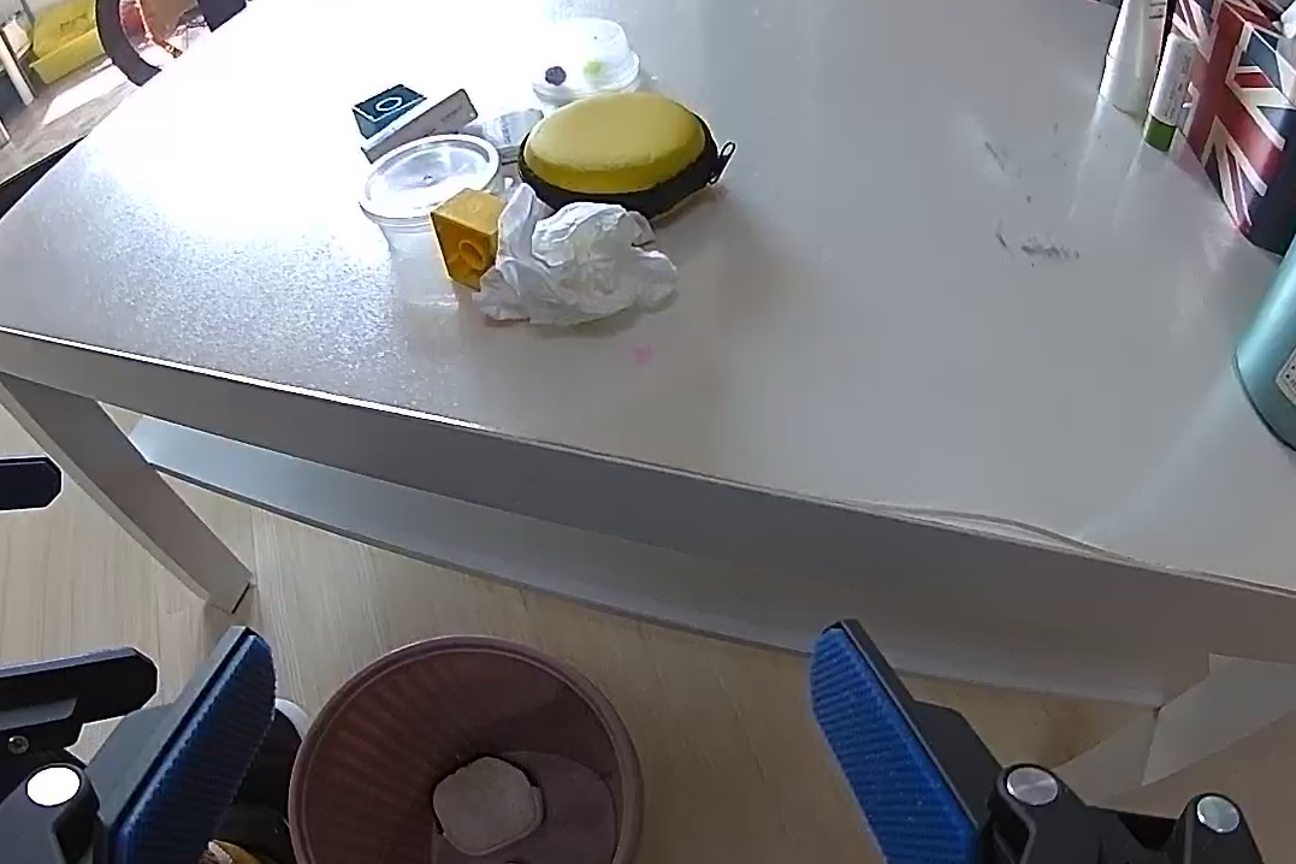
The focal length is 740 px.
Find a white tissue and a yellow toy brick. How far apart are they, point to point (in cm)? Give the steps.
White tissue: pixel (568, 268), depth: about 23.0 cm
Yellow toy brick: pixel (467, 220), depth: about 25.1 cm
Gap across the image: about 4.1 cm
Depth gap = 25.1 - 23.0 = 2.1 cm
Distance = sqrt(gap across the image^2 + depth gap^2) = sqrt(4.1^2 + 2.1^2) = 4.6 cm
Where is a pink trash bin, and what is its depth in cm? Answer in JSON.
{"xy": [427, 709], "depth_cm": 50.1}
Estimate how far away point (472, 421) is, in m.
0.24
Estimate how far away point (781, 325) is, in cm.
24.0
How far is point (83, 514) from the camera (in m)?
0.85
